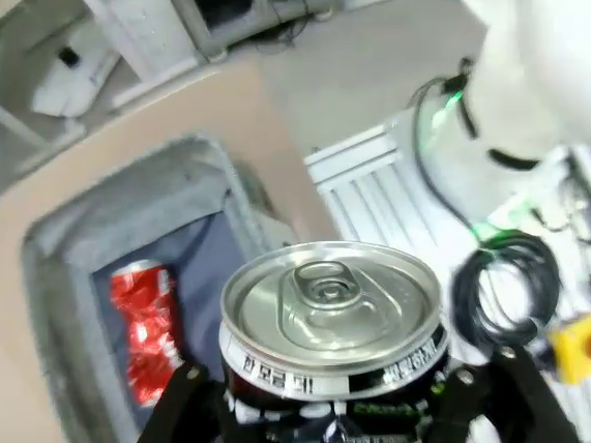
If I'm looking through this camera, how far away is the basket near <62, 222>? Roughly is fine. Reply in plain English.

Along the camera's viewing axis, the basket near <62, 222> is 0.31 metres out.

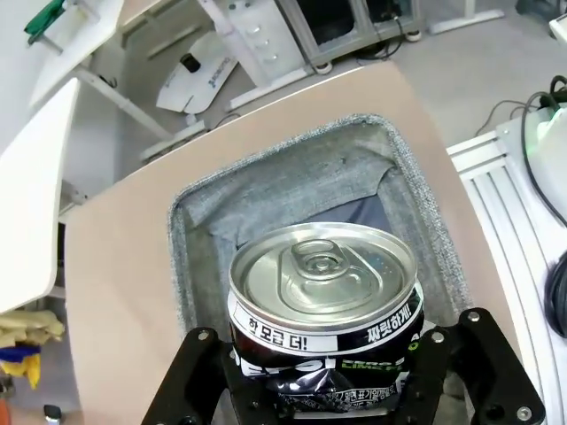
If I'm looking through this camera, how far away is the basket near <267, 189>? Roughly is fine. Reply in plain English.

Along the camera's viewing axis, the basket near <267, 189> is 0.33 metres out.

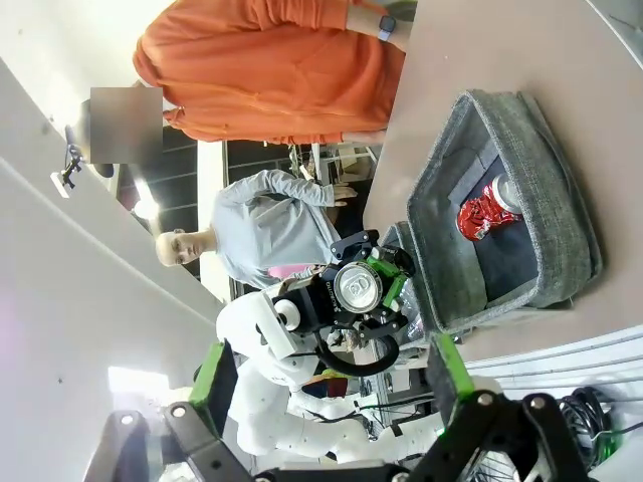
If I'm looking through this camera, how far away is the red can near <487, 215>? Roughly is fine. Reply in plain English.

Along the camera's viewing axis, the red can near <487, 215> is 0.41 metres out.

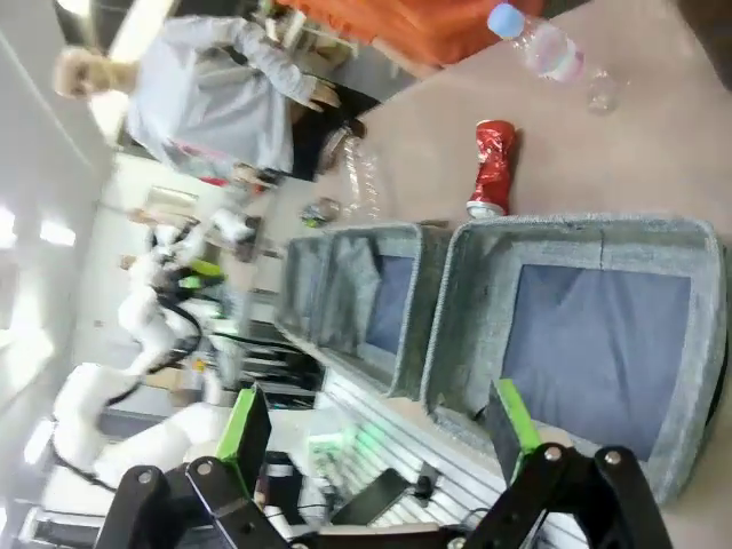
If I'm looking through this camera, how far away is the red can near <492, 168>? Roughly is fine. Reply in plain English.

Along the camera's viewing axis, the red can near <492, 168> is 0.49 metres out.

